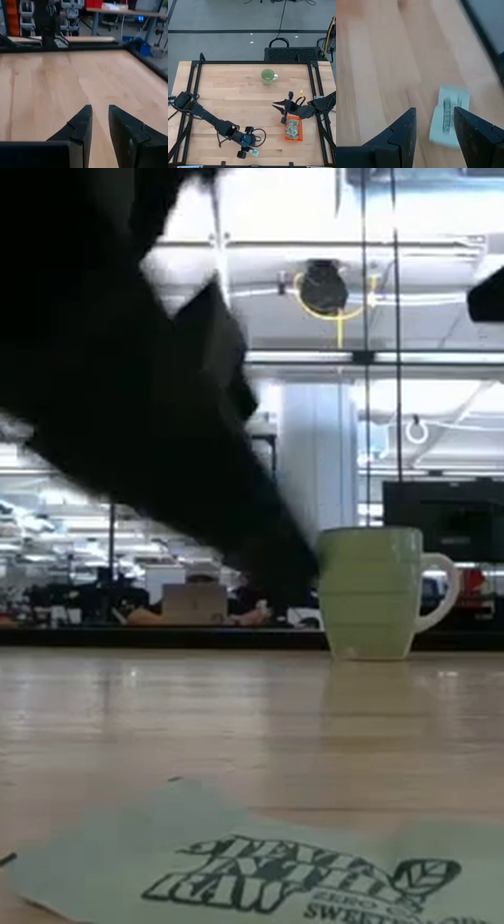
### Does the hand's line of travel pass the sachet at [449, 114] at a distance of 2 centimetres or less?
No.

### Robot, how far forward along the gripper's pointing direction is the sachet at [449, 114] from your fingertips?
3.9 centimetres.

